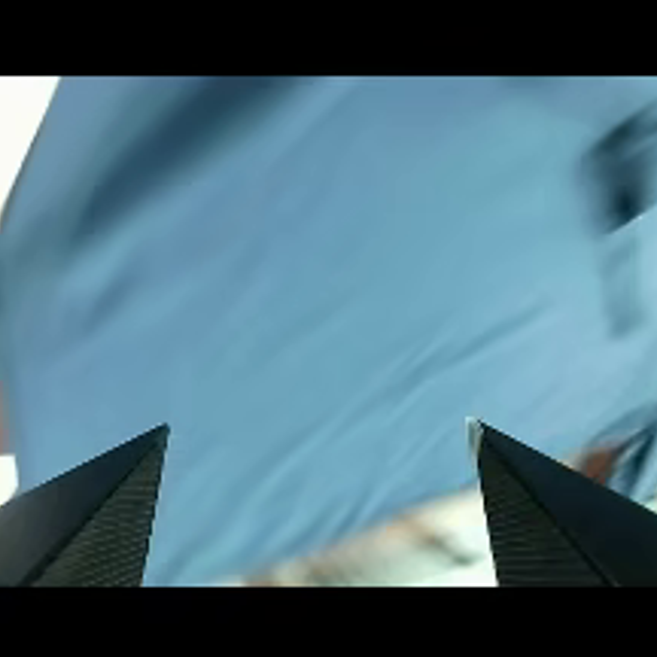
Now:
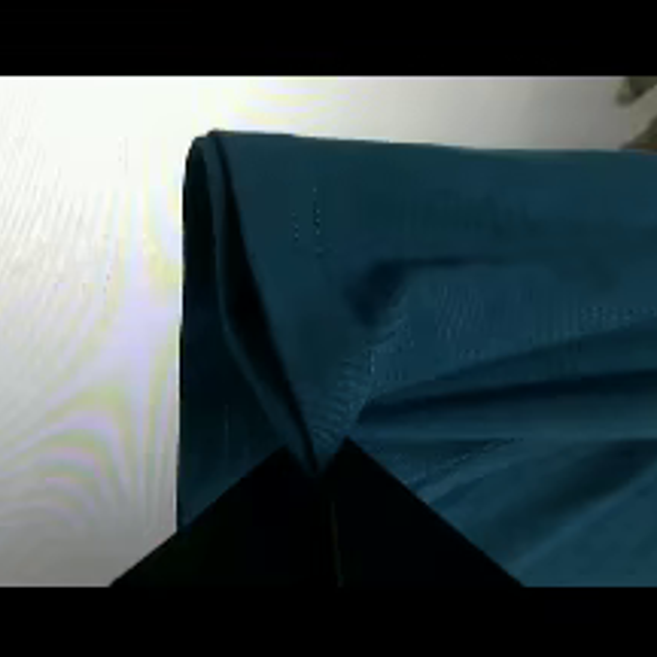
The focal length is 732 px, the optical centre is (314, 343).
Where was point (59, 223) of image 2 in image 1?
out of view
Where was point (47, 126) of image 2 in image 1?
out of view
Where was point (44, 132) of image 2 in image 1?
out of view
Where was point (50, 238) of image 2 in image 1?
out of view
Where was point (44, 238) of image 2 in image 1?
out of view
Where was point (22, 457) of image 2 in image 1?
out of view
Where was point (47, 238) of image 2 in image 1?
out of view
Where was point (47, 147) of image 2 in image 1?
out of view
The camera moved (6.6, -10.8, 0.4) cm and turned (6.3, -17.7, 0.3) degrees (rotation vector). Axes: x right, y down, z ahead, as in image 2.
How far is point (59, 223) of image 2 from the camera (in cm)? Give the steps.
In image 1: out of view, so can't triangulate
Estimated depth: about 19.2 cm
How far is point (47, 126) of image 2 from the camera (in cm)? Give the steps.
In image 1: out of view, so can't triangulate
Estimated depth: about 18.1 cm
